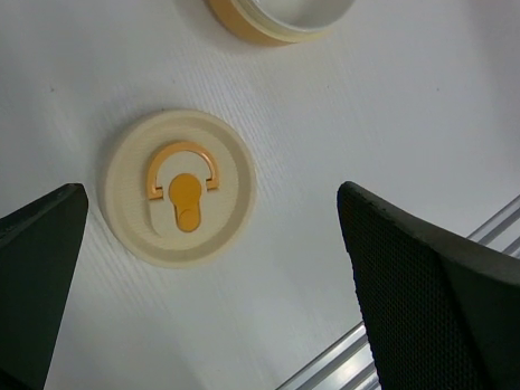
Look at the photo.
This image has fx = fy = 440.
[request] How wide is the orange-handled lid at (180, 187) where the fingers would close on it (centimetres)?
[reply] 11.3 centimetres
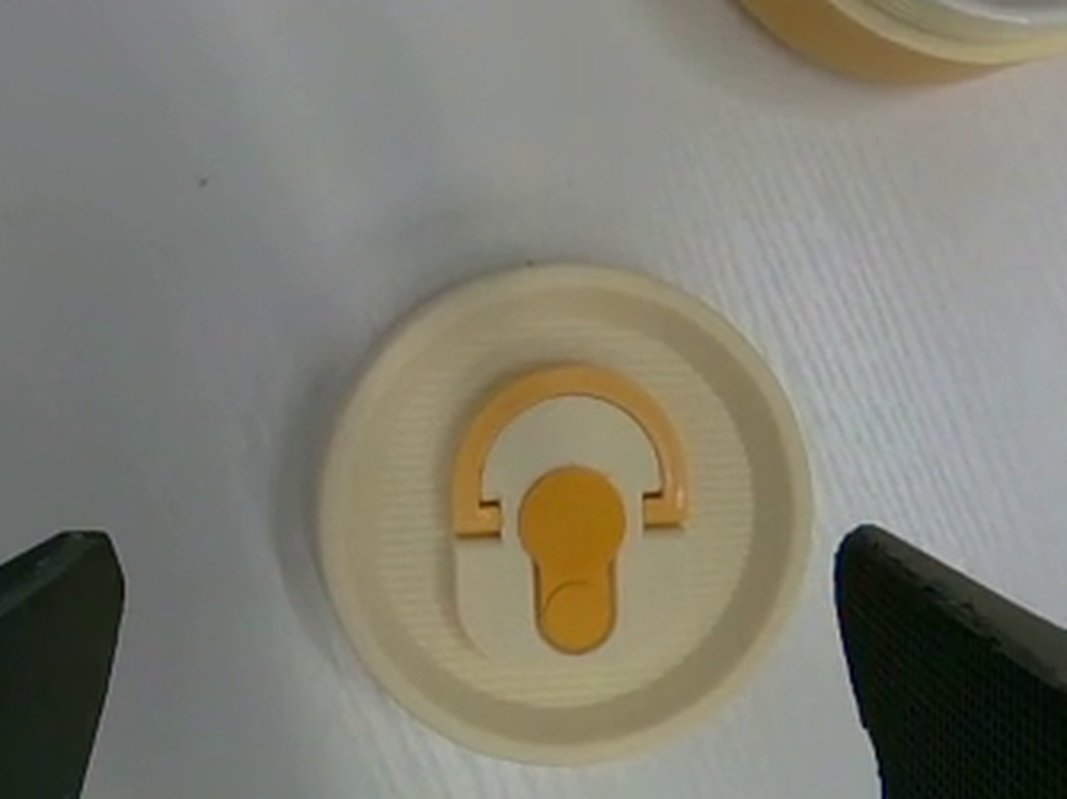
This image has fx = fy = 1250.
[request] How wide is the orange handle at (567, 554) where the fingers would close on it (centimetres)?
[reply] 2.0 centimetres
